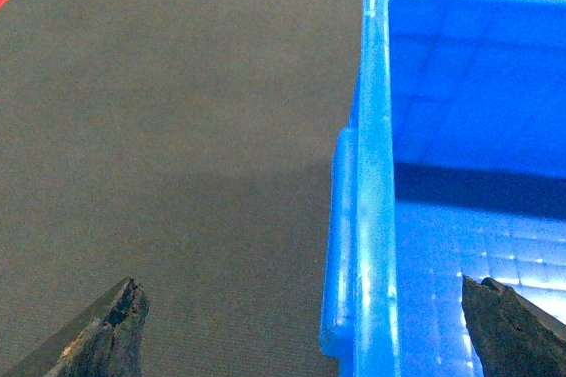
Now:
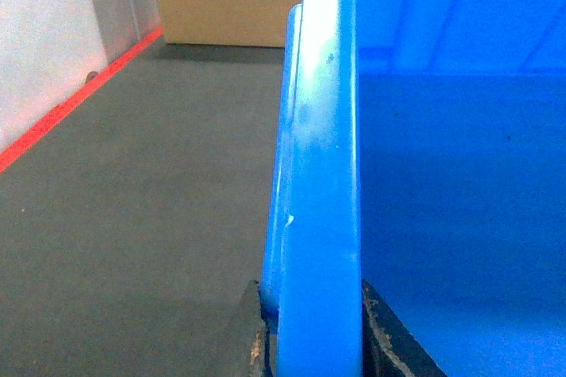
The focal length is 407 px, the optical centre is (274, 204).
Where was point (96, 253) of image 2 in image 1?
[67, 197]
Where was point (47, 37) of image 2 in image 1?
out of view
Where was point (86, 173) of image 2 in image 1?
[49, 77]
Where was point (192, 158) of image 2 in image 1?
[186, 59]
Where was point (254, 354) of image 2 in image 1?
on the gripper
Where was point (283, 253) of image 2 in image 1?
moved
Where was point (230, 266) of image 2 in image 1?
[239, 221]
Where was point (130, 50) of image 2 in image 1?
out of view
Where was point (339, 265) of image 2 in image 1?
moved
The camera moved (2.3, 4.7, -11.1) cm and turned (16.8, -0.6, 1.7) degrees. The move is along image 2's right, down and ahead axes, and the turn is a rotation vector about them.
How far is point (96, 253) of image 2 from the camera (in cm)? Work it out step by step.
Same point in image 1: (67, 197)
Lens distortion: small
Without the rotation = (67, 197) rotated by (-16.8, 0.6, -1.7) degrees = (66, 325)
Disparity in y = 325 - 253 = 72 px
Pixels from centre = 325 - 204 = 121 px
Depth = (focal length * move down - pixels from centre * move ahead) / disparity = (407 * 4.7 - 121 * (-11.1)) / 72 = (1912.9 - (-1343.1)) / 72 = 3256 / 72 = 45.2 cm
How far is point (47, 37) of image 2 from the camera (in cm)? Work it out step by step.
Same point in image 1: out of view, so can't triangulate
Depth ≈ 73.9 cm
